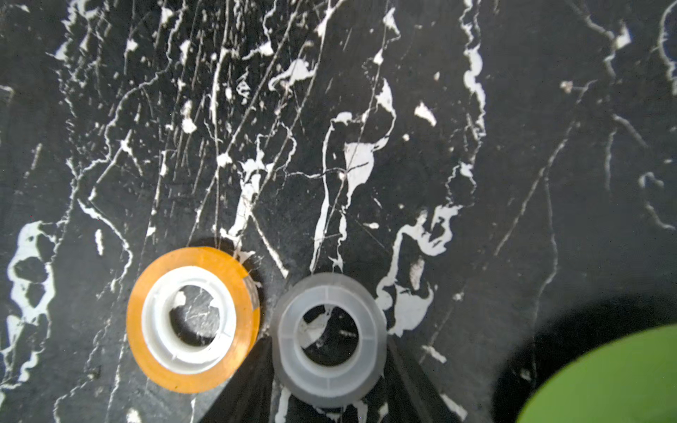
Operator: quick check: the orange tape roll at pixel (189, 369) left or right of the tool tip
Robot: left
